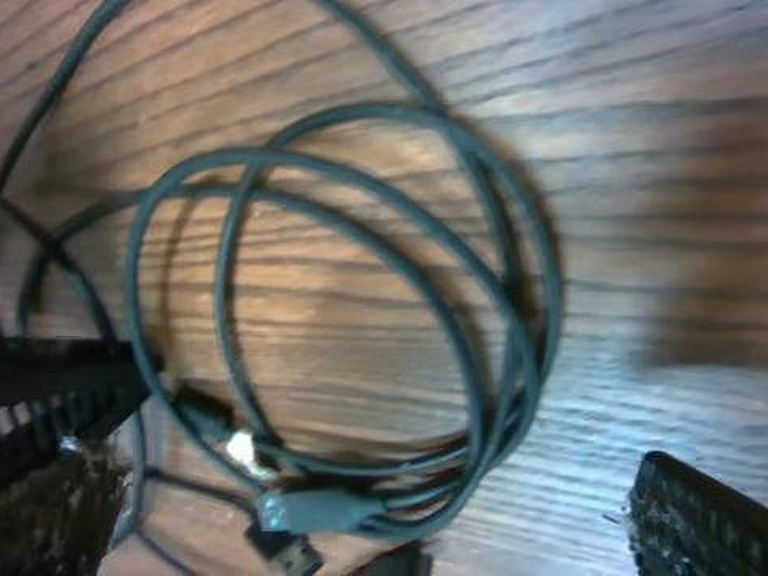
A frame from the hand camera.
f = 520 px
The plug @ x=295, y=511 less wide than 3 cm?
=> yes
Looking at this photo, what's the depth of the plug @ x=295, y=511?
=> 0.162 m from the camera.
